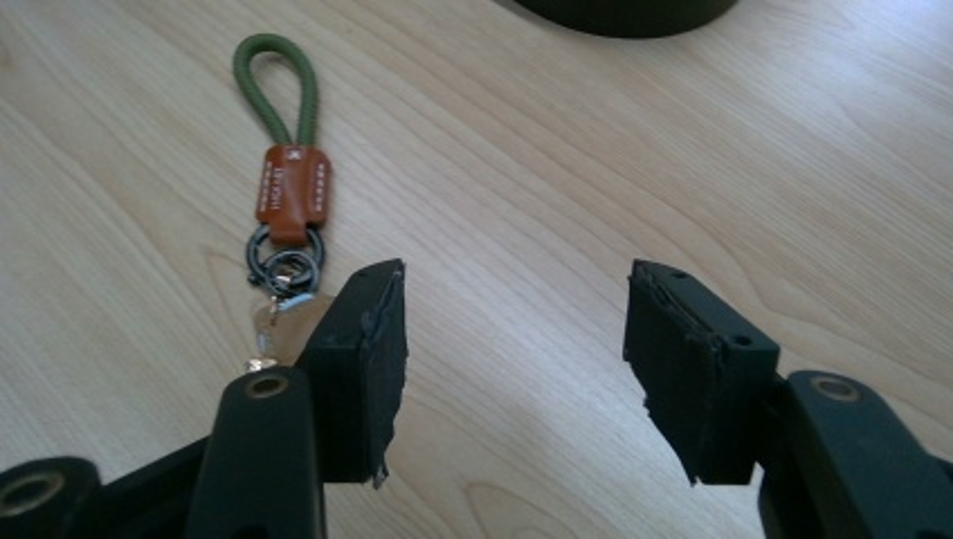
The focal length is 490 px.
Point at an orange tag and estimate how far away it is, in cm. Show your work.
Pixel: (295, 174)
Opposite edges: (260, 192), (327, 198)
Apparent span = √((327 − 260)² + (198 − 192)²) = 67 px
Real span ≈ 2.5 cm
Depth = focal length × real span ÷ apparent span = 490 × 2.5 ÷ 67 = 18.3 cm
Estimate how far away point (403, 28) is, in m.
0.231
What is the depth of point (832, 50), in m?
0.231
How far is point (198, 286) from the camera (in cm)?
18.1
